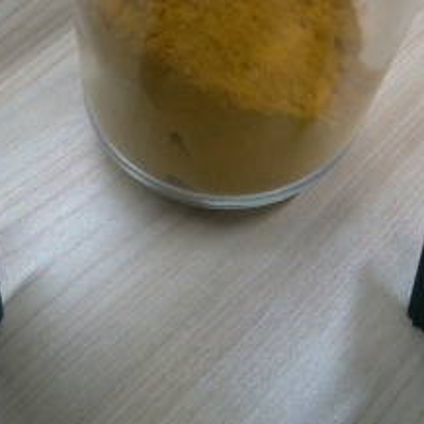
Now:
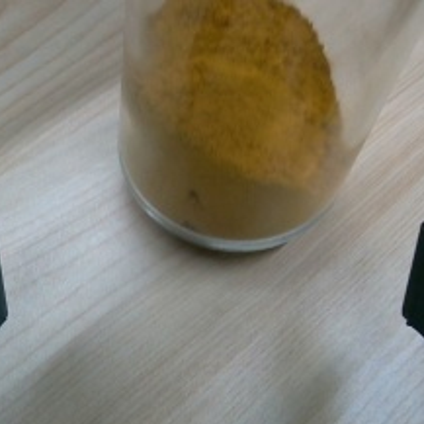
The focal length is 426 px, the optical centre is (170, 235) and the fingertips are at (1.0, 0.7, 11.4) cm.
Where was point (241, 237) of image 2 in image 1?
[241, 191]
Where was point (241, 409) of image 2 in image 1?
[252, 401]
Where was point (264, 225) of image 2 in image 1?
[270, 173]
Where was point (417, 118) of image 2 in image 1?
out of view
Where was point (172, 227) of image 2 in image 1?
[156, 185]
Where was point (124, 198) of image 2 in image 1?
[98, 155]
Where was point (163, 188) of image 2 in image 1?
[135, 133]
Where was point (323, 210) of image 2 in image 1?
[341, 149]
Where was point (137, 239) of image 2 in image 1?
[116, 203]
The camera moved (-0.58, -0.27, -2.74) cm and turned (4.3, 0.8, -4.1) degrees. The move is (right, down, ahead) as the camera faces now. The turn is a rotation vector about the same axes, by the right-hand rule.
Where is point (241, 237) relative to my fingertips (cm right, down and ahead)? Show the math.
In image 1: (241, 191)
Lens distortion: small
With the camera's turn undone = (241, 191) rotated by (-4.3, -0.8, 4.1) degrees = (236, 228)
Shift in y = 228 − 237 = -9 px, too small to triangulate
Depth by eye ≈ 14.9 cm
Right of the camera = (x − centre x) × depth / focal length = (241 − 170) × 14.9 / 426 = 2.5 cm
Down from the camera = (y − centre y) × depth / focal length = (237 − 235) × 14.9 / 426 = 0.1 cm
Offset = (right, down, depth) − fingertips = (2.5, 0.1, 14.9) − (1.0, 0.7, 11.4) = (1.5, -0.6, 3.5) cm
Between the fingers? no
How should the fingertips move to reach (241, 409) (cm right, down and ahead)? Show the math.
In image 1: (252, 401)
Lens distortion: small
With the camera's turn undone = (252, 401) rotated by (-4.3, -0.8, 4.1) degrees = (235, 444)
Shift in y = 444 − 409 = 35 px
Pixels from centre = 444 − 235 = 209 px
Depth = (focal length × move down − pixels from centre × move ahead) / shift = (426 × (-0.27) − 209 × (-2.74)) / 35 = (-115.02 − (-572.66)) / 35 = 457.64 / 35 = 13.1 cm
Right of the camera = (x − centre x) × depth / focal length = (241 − 170) × 13.1 / 426 = 2.2 cm
Down from the camera = (y − centre y) × depth / focal length = (409 − 235) × 13.1 / 426 = 5.4 cm
Offset = (right, down, depth) − fingertips = (2.2, 5.4, 13.1) − (1.0, 0.7, 11.4) = (1.2, 4.7, 1.7) cm
Between the fingers? no
